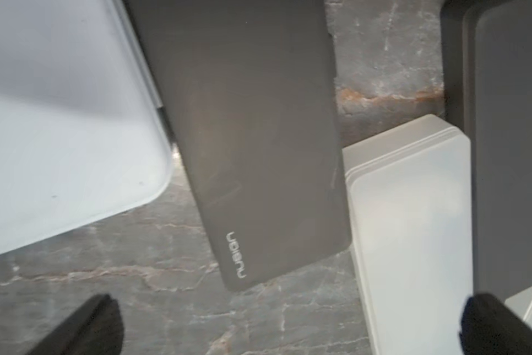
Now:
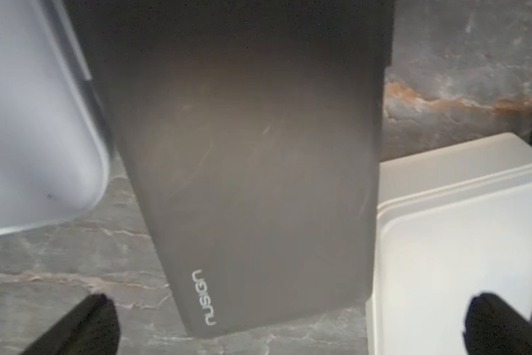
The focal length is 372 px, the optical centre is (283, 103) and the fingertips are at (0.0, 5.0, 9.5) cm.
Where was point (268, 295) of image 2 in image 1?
[280, 248]
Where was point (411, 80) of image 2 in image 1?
[356, 86]
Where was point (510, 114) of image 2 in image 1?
[427, 101]
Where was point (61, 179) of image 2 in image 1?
[145, 171]
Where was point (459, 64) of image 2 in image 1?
[385, 71]
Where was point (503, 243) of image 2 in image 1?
[435, 186]
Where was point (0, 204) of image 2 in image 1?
[108, 191]
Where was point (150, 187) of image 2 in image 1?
[198, 172]
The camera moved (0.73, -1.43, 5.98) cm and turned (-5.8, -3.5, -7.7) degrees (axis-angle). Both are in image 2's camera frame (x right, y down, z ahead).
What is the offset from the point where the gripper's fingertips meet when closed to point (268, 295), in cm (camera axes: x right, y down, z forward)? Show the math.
Same point in image 1: (280, 248)
Lens distortion: small
Without the rotation = (280, 248) rotated by (5.8, 3.5, 7.7) degrees = (286, 206)
Parallax in y = 206 - 295 = -89 px
Pixels from centre = 206 - 103 = 103 px
Depth = (focal length * move down - pixels from centre * move ahead) / parallax = (372 * (-1.43) - 103 * 5.98) / (-89) = (-531.96 - 615.94) / (-89) = -1147.9 / (-89) = 12.9 cm
Right of the camera ≈ -0.5 cm
Down from the camera ≈ 6.2 cm
Offset = (right, down, depth) - fingertips = (-0.5, 6.2, 12.9) - (0.0, 5.0, 9.5) = (-0.5, 1.2, 3.4) cm
Would the fingertips close on that exact spot? no
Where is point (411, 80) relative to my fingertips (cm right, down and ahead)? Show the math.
Same point in image 1: (356, 86)
Lens distortion: small
Without the rotation = (356, 86) rotated by (5.8, 3.5, 7.7) degrees = (385, 59)
Parallax in x = 385 - 411 = -26 px
Pixels from centre = 385 - 283 = 102 px
Depth = (focal length * move right - pixels from centre * move ahead) / parallax = (372 * 0.73 - 102 * 5.98) / (-26) = (271.56 - 609.96) / (-26) = -338.4 / (-26) = 13.0 cm
Right of the camera = (x - centre x) * depth / focal length = (411 - 283) * 13.0 / 372 = 4.5 cm
Down from the camera = (y - centre y) * depth / focal length = (80 - 103) * 13.0 / 372 = -0.8 cm
Offset = (right, down, depth) - fingertips = (4.5, -0.8, 13.0) - (0.0, 5.0, 9.5) = (4.5, -5.8, 3.5) cm
Would the fingertips close on that exact spot? no
